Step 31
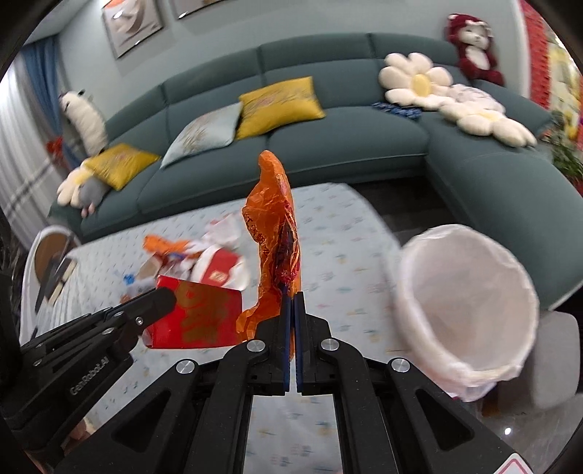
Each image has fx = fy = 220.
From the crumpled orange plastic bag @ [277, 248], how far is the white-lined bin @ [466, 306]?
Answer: about 43.5 cm
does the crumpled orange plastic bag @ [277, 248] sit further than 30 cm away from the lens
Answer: no
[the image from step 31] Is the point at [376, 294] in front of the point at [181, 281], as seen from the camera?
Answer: no
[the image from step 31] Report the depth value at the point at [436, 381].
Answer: about 19.2 cm
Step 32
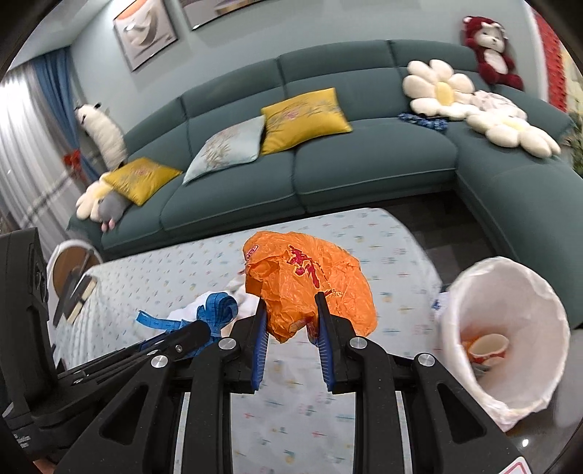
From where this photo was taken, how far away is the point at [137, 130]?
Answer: about 130.4 cm
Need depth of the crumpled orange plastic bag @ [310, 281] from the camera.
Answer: about 11.4 cm
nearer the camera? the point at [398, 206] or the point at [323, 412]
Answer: the point at [323, 412]
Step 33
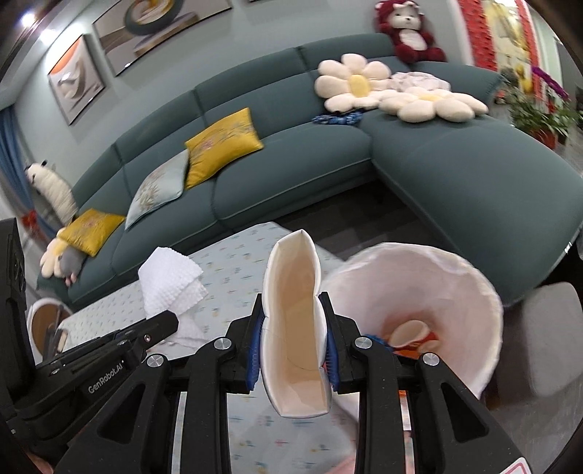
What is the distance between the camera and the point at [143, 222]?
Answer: about 95.2 cm
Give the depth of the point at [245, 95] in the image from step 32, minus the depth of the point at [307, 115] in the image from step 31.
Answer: 26.7 cm
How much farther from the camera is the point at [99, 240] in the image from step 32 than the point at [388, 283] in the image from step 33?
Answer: 80.1 cm
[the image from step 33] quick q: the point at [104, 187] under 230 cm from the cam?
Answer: yes
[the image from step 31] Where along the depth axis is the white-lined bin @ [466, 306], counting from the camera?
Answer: about 34.7 cm
